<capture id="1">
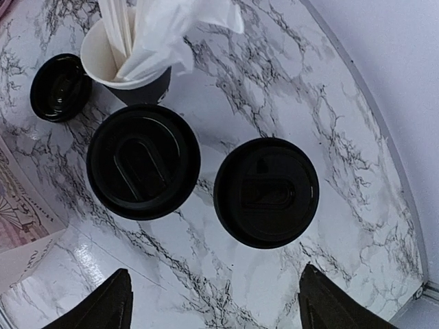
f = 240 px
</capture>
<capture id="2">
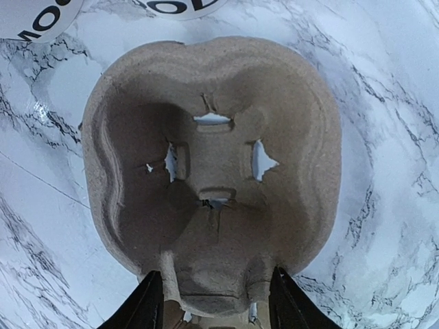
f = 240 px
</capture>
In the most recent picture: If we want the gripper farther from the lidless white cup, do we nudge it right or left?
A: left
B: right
B
